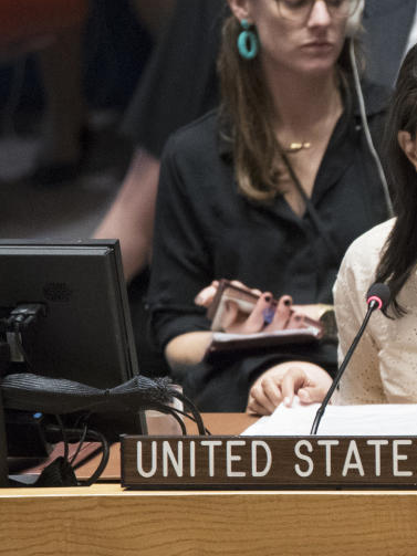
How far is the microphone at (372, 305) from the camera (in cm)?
933.7
